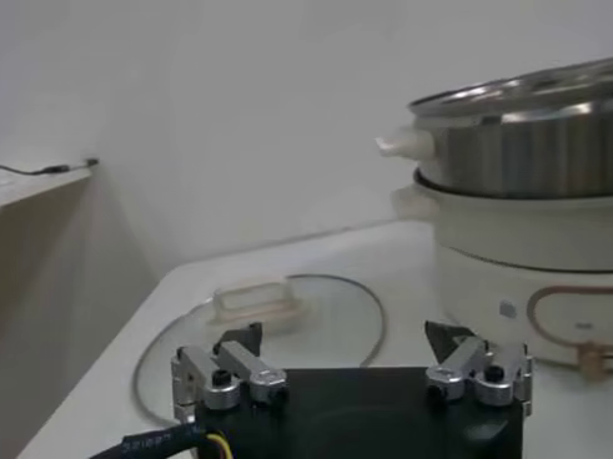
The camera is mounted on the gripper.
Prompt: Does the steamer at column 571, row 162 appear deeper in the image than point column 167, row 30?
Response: Nope

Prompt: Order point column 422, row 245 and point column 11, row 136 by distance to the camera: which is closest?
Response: point column 422, row 245

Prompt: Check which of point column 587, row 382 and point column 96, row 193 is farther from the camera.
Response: point column 96, row 193

